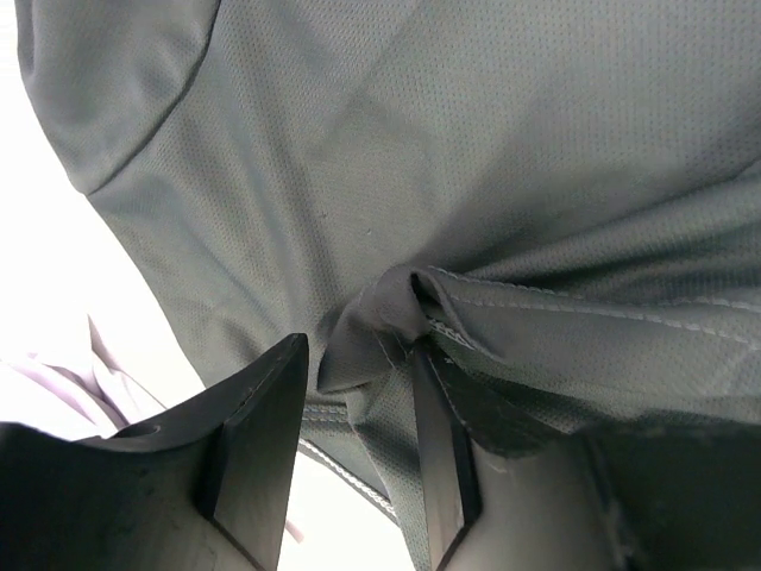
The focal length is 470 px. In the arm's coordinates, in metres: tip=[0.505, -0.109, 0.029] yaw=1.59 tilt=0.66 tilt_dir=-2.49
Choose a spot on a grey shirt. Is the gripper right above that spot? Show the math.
Grey shirt: at (476, 155)
Going straight down, the gripper lands at: (359, 344)
Offset right in the picture ≈ 0.033 m
Offset up in the picture ≈ 0.059 m
Picture right, in the arm's axes = (cos(yaw), sin(yaw)) = (cos(1.59), sin(1.59)) = (-0.019, 1.000)
Picture up, in the arm's axes = (-sin(yaw), cos(yaw)) = (-1.000, -0.019)
Move = offset right × picture right + offset up × picture up = 0.033 × (-0.019, 1.000) + 0.059 × (-1.000, -0.019) = (-0.060, 0.032) m
Target = tip + move = (0.505, -0.109) + (-0.060, 0.032) = (0.445, -0.077) m
Length of the move = √((-0.060)² + 0.032²) = 0.068 m
Lined up (within 0.02 m)? 0.068 ≥ 0.02, so no
